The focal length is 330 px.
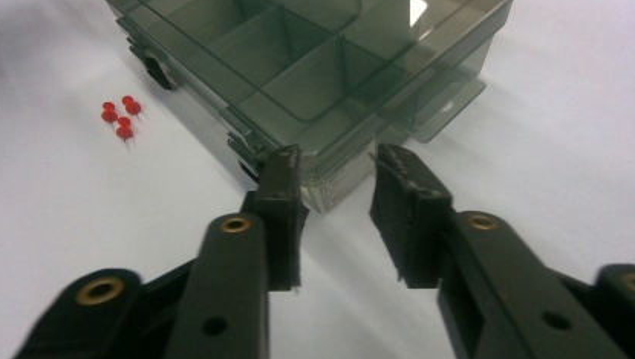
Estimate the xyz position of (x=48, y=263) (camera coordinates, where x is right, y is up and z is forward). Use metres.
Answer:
(-0.138, -0.043, 0.168)

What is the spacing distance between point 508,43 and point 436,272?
0.595ft

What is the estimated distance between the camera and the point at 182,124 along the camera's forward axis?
0.205 metres

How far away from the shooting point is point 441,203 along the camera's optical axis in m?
0.076

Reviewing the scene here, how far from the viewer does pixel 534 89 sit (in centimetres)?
18.0

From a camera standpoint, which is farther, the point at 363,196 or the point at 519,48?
the point at 519,48

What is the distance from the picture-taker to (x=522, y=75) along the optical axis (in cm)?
18.7

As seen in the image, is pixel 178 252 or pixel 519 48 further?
pixel 519 48

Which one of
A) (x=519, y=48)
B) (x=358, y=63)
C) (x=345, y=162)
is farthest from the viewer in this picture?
(x=519, y=48)

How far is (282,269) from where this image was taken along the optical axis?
0.082 m

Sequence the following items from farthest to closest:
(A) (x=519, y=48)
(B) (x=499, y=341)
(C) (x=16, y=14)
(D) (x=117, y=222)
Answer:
1. (C) (x=16, y=14)
2. (A) (x=519, y=48)
3. (D) (x=117, y=222)
4. (B) (x=499, y=341)

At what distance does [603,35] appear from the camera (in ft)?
0.628

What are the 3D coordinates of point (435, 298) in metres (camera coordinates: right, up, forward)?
(0.047, -0.047, 0.132)

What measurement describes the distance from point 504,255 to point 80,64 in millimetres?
313

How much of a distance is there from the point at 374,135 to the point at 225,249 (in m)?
0.088

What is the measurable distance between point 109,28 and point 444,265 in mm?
326

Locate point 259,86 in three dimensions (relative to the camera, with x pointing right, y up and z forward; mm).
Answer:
(-25, 41, 145)

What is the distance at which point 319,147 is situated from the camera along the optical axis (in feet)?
0.401

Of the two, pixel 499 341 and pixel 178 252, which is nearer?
pixel 499 341

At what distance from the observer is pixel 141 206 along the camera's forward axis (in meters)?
0.177

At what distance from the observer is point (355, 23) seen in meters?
0.166

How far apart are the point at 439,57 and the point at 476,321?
0.110 metres

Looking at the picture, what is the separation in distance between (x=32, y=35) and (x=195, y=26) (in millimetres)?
203
